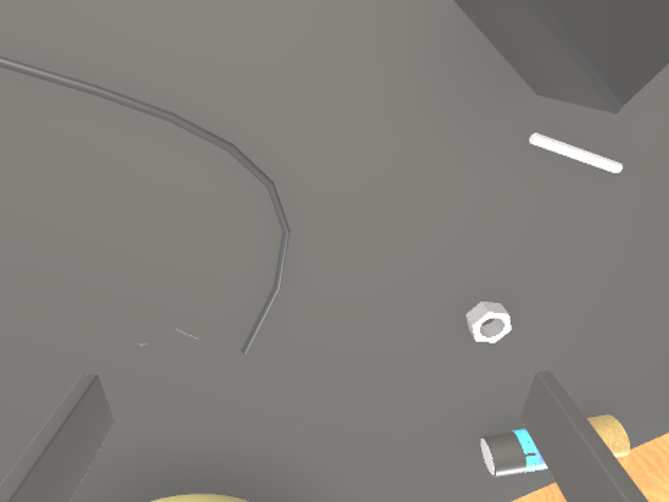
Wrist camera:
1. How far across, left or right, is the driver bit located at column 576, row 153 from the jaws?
Right 3.6 in
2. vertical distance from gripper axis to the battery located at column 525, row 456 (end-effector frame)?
Down 4.2 in
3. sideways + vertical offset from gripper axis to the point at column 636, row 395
Right 6.8 in, then down 3.3 in
